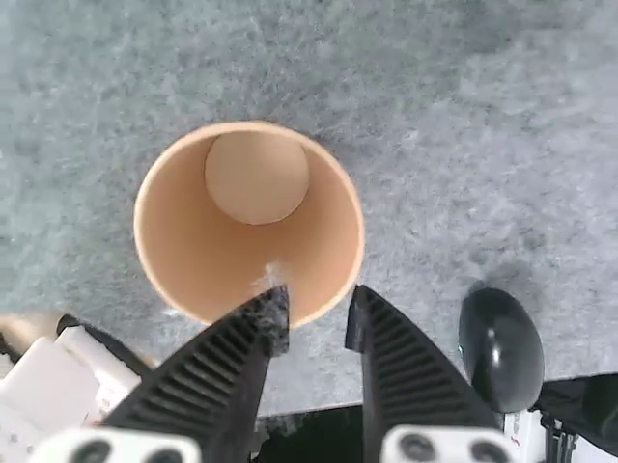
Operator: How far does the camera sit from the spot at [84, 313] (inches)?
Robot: About 9.5 inches
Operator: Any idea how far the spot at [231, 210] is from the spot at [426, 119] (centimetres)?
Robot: About 10.7 centimetres
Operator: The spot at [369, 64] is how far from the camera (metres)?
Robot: About 0.204 metres
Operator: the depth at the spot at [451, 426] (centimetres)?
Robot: About 8.1 centimetres
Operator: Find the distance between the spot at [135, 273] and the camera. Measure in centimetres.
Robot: About 23.4 centimetres
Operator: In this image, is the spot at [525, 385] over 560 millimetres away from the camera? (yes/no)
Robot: No
